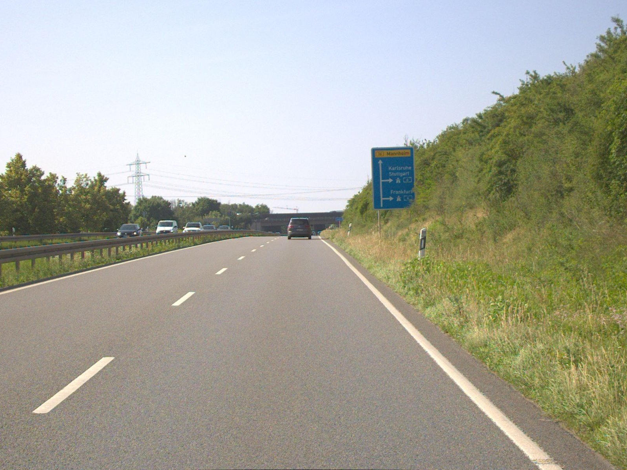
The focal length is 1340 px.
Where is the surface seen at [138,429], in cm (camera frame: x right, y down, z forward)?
(-123, 136, 944)

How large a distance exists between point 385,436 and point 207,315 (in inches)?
418

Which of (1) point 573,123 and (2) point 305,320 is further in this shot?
(1) point 573,123

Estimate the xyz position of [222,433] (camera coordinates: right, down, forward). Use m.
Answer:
(-0.63, 1.37, 9.31)

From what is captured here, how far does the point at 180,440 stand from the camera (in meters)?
9.04

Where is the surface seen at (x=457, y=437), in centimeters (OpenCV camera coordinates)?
(100, 139, 930)

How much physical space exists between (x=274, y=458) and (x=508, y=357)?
577 cm

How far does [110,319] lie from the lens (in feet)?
61.5

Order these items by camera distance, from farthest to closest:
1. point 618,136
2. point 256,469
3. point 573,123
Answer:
point 573,123 > point 618,136 > point 256,469

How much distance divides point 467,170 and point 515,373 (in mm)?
46774

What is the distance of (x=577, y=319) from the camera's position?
619 inches

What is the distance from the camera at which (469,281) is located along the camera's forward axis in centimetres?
2177

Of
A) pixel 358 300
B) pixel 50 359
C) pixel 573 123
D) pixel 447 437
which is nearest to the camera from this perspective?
pixel 447 437

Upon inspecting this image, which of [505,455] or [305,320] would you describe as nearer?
[505,455]

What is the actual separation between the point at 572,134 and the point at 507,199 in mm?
12708

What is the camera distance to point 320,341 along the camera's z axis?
52.6 ft

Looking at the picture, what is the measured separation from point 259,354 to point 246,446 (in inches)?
223

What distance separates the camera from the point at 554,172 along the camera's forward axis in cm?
3704

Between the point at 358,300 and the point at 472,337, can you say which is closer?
the point at 472,337

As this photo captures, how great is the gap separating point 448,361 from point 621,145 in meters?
13.2

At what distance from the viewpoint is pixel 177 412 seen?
10327mm

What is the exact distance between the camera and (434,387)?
12152 mm

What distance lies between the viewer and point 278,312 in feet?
66.7
